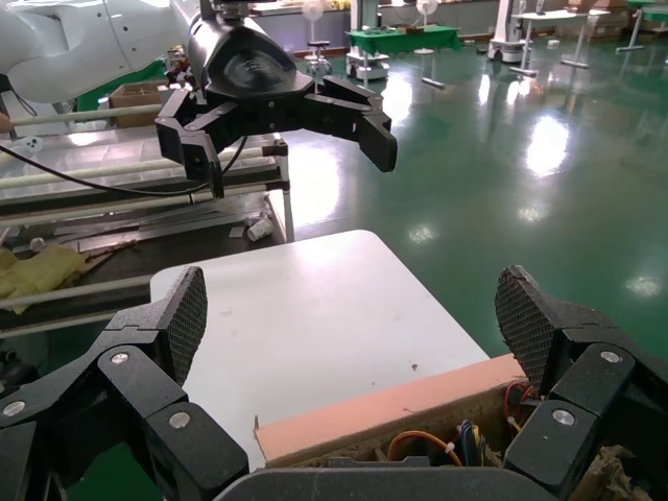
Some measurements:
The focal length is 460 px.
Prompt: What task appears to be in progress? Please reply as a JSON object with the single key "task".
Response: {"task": "possibly handling a cardboard box containing coloured wires"}

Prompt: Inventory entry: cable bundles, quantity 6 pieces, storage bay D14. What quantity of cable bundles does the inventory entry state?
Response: The inventory entry states a quantity of 6 pieces.

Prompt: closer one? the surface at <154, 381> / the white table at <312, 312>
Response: The surface at <154, 381>.

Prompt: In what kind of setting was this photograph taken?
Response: An indoor workshop or laboratory

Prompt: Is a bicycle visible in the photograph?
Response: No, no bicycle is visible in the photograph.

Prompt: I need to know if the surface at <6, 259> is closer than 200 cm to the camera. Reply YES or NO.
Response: YES.

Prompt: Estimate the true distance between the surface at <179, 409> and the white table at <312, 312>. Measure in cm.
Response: 97.0 cm.

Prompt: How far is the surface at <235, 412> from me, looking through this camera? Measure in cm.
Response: 81.4 cm.

